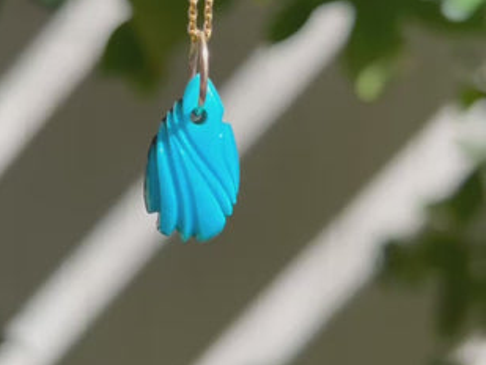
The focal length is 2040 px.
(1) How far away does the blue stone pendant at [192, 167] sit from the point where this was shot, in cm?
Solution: approximately 23.8 centimetres
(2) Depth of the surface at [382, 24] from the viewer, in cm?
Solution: approximately 29.6 centimetres
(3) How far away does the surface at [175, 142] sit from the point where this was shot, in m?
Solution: approximately 0.240 metres
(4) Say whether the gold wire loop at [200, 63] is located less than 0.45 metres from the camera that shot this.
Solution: yep
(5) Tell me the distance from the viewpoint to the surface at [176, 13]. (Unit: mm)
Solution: approximately 294 millimetres
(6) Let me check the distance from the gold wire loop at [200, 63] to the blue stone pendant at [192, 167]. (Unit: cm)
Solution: approximately 1.3 centimetres
